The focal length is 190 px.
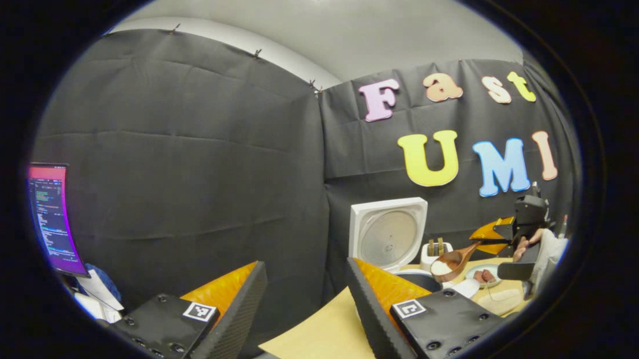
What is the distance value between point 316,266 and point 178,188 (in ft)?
3.137

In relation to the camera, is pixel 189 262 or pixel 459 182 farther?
pixel 459 182

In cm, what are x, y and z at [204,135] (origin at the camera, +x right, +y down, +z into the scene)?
(-45.9, -20.3, 61.7)

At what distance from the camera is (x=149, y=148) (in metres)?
0.423

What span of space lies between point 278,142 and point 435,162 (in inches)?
34.47

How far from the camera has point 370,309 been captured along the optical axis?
0.071m

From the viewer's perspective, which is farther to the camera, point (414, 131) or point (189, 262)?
point (414, 131)

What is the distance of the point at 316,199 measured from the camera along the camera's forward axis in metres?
1.186

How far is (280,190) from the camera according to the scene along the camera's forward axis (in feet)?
3.125

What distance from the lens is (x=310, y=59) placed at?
2.446 m

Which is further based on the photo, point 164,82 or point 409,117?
point 409,117

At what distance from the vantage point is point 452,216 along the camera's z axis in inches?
30.15

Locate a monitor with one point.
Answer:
(50, 217)

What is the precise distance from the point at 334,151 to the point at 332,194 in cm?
33.9

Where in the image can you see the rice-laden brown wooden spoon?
(451,262)

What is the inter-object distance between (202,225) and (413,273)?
78.0 cm

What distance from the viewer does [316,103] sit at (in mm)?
1403

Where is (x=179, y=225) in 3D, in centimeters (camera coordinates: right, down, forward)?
(-48.8, 18.8, 49.4)

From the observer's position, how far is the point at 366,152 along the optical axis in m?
1.127
